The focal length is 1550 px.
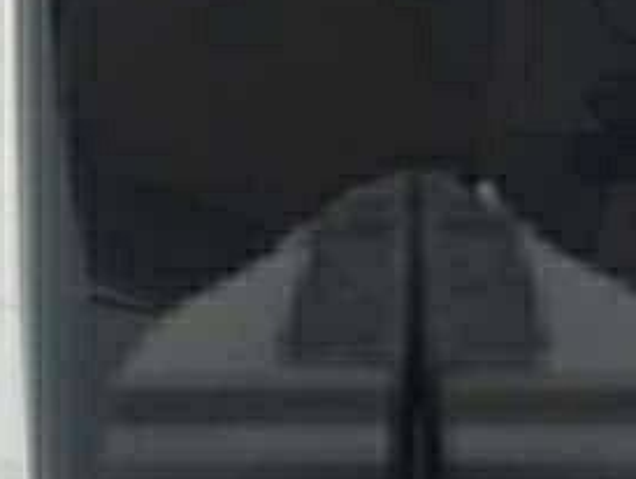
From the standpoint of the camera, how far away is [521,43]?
489 mm

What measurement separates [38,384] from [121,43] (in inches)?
6.00

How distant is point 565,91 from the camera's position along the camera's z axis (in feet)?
1.614

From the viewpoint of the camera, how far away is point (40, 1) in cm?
54.3

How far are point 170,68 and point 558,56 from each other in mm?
134

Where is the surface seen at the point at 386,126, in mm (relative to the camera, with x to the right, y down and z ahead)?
(23, -38, 513)

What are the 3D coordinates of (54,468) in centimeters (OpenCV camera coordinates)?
(-10.3, 9.0, 62.4)

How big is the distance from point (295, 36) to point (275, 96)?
0.023m

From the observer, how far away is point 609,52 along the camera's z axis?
483 millimetres

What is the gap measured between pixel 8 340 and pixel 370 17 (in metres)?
0.390

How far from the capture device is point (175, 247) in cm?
55.8

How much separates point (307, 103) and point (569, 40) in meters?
0.092

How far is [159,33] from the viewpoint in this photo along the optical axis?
0.527 metres

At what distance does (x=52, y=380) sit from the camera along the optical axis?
0.607 meters

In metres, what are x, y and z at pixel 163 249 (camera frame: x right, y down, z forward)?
(-0.055, 0.004, 0.560)

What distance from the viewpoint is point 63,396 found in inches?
23.85

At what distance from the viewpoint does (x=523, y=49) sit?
48.9 cm

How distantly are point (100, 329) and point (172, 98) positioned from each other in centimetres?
10.0
